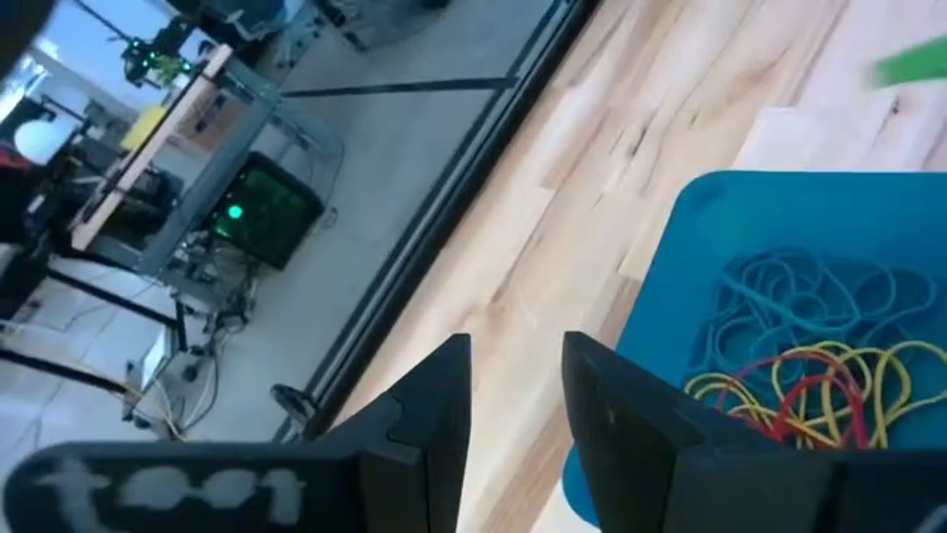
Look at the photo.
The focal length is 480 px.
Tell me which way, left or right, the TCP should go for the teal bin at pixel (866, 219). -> Right!
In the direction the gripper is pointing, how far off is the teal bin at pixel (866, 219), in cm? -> That'd be 12.3 cm.
